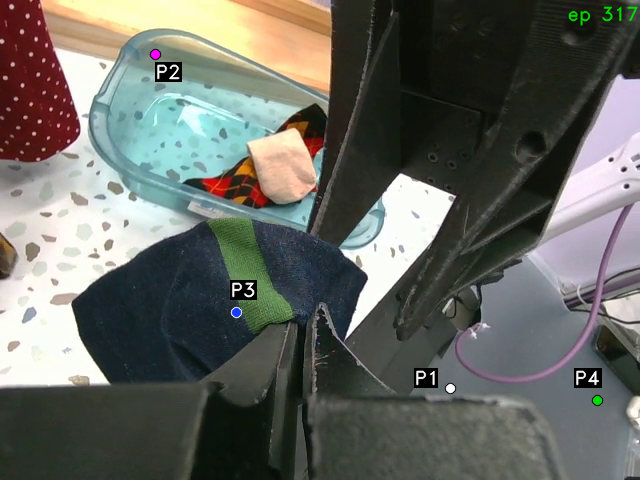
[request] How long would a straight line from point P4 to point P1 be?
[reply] 37.0 cm
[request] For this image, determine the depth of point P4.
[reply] 72.0 cm
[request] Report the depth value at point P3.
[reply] 12.0 cm
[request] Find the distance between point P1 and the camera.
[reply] 56.4 cm
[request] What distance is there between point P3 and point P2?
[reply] 52.3 cm
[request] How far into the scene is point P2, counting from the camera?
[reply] 51.7 cm
